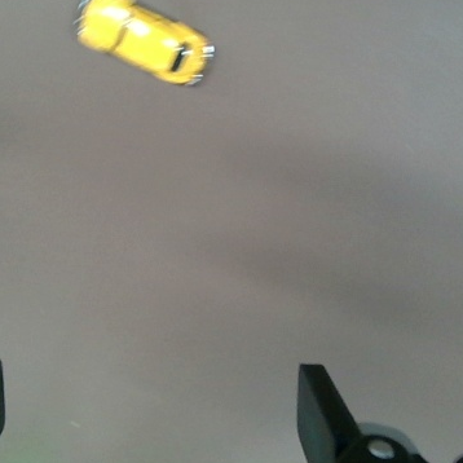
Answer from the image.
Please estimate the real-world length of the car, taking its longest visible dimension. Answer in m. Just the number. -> 0.122
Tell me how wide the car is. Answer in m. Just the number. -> 0.048
